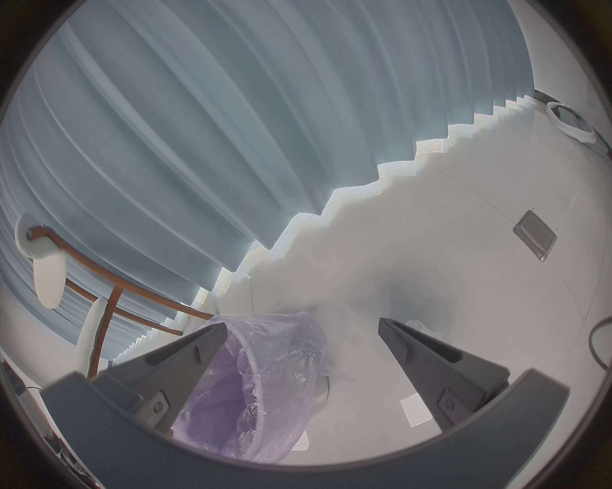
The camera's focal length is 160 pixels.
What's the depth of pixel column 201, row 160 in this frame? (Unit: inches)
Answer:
Roughly 14.6 in.
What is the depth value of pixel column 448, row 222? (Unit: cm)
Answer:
The depth is 34.9 cm.
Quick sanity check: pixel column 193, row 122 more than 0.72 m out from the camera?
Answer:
No
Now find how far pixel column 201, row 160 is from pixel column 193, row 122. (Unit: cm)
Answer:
Looks like 11.4 cm.
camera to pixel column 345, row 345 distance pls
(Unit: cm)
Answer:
Maybe 33.3 cm.
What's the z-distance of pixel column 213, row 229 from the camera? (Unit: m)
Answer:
About 0.554 m from the camera.
